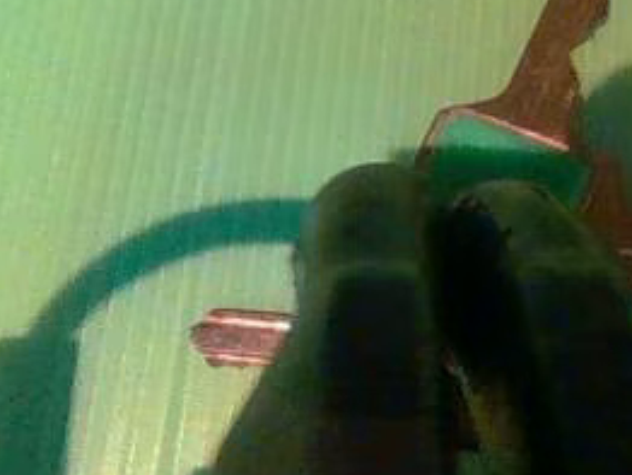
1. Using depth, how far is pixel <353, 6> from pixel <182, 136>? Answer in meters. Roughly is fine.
Approximately 0.03 m.
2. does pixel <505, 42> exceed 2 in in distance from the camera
Yep.
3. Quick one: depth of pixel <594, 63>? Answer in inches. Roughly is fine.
Approximately 5 in.
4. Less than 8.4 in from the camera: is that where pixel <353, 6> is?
Yep.
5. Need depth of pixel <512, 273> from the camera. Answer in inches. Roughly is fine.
Approximately 3 in.
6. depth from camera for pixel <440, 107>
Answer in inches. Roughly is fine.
Approximately 5 in.
